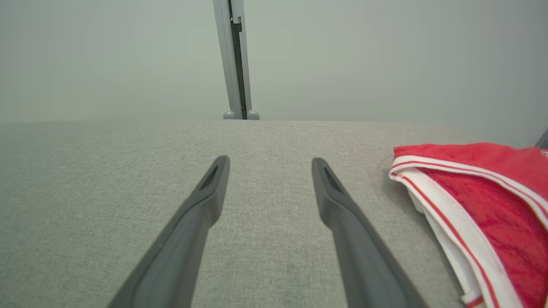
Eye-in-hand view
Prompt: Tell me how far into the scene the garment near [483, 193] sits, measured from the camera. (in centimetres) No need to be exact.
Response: 16 centimetres

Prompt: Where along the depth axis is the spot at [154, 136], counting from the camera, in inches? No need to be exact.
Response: 13 inches

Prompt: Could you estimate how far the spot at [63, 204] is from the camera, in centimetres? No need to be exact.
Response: 21 centimetres

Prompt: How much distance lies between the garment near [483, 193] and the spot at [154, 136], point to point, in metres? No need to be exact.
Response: 0.41 metres

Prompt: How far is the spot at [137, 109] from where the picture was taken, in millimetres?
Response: 693 millimetres

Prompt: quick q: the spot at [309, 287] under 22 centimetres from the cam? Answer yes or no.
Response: yes

